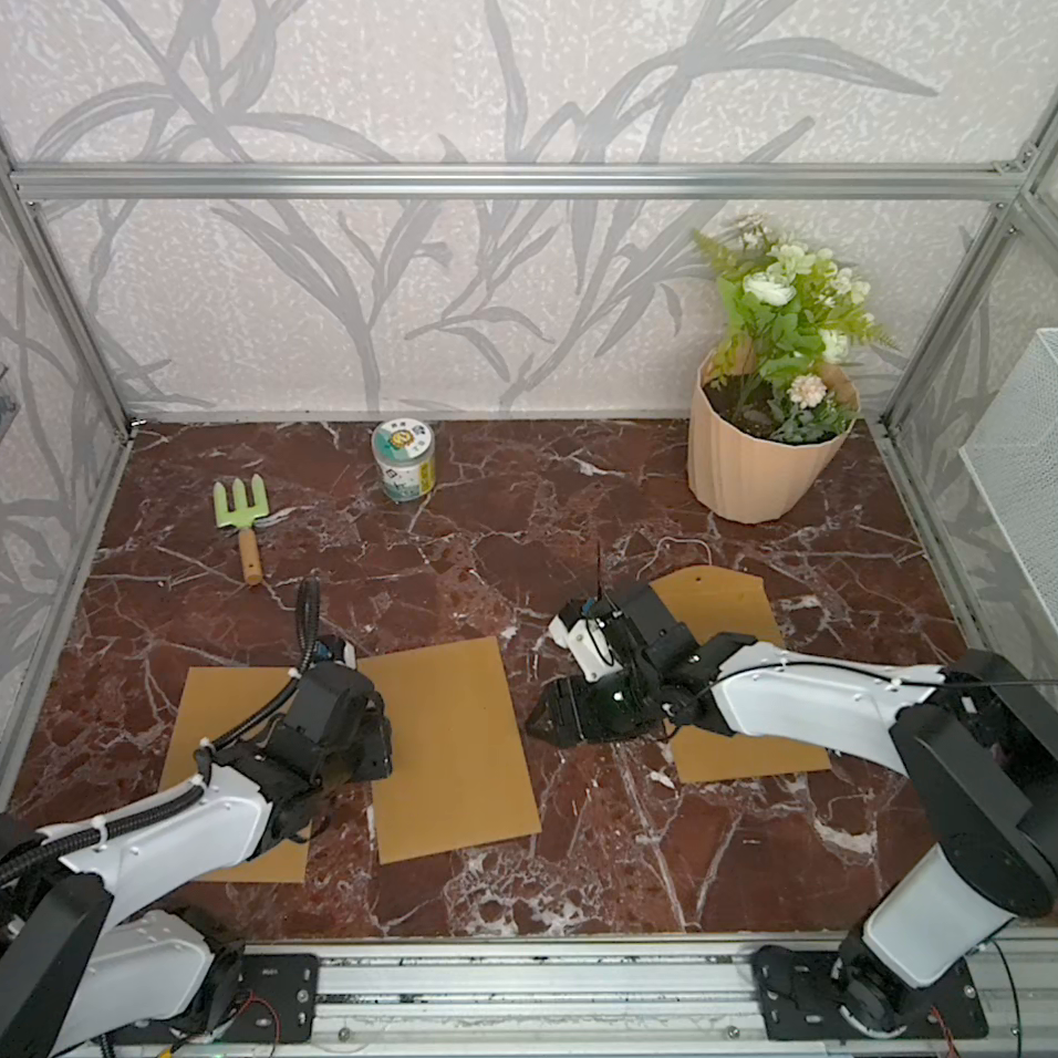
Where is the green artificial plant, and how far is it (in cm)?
(796, 320), 92.8 cm
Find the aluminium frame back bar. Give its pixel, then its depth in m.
(1005, 180), 0.953 m
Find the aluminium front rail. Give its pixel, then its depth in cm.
(1051, 1004), 75.5 cm
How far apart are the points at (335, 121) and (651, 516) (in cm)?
63.4
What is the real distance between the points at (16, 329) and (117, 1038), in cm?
78.7
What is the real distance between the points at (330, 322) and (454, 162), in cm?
29.2
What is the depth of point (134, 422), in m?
1.24
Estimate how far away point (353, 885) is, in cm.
81.4
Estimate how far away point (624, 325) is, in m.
1.16
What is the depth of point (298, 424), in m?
1.23
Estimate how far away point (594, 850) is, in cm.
83.8
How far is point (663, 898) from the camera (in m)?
0.81
